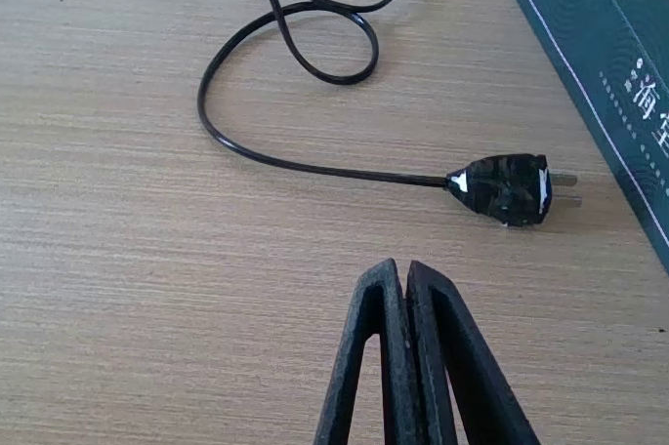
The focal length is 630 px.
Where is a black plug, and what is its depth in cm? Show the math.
Pixel: (501, 185)
Edges: (513, 154), (513, 225)
Apparent size = 225 - 154 = 71 px
True size ~ 3.0 cm
Depth = focal length * true size / apparent size = 630 * 3.0 / 71 = 26.6 cm
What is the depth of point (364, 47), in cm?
33.9
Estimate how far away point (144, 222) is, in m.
0.275
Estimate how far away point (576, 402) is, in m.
0.239
